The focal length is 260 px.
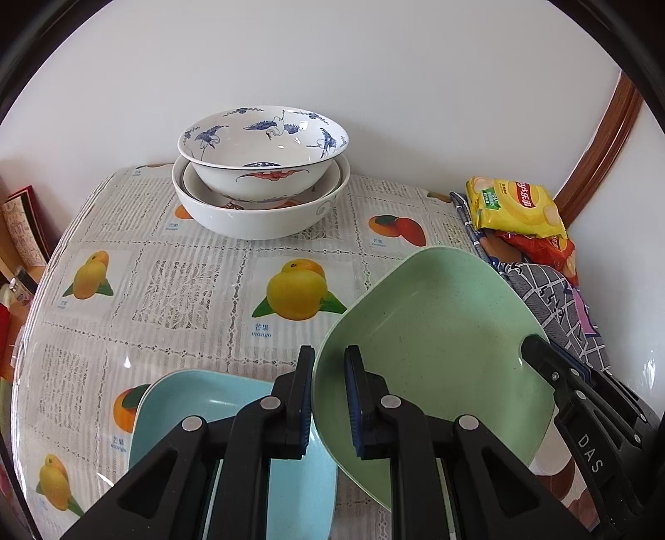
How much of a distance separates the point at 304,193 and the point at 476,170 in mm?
361

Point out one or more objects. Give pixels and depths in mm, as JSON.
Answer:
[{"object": "blue plate", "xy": [300, 500], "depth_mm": 133}, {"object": "green plate", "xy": [437, 345], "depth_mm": 138}]

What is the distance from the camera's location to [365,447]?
0.205 ft

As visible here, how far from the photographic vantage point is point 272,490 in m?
0.137

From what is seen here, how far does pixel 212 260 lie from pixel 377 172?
299mm

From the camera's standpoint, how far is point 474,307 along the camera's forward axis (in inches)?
5.73

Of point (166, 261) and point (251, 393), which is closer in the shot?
point (251, 393)

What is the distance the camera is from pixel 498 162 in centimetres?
36.7

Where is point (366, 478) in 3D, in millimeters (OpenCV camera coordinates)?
(18, 88, 94)

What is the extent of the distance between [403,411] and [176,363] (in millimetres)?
188

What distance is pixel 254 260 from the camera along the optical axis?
0.815ft

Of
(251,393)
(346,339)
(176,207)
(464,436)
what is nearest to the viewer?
(464,436)

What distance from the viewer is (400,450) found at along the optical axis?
0.178 feet

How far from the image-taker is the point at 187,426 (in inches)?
2.37

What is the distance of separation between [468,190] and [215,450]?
46.5 cm

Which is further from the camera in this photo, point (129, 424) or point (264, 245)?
point (264, 245)

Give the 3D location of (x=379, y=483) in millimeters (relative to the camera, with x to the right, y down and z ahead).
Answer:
(24, 92, 94)

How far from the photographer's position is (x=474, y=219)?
33.6 centimetres
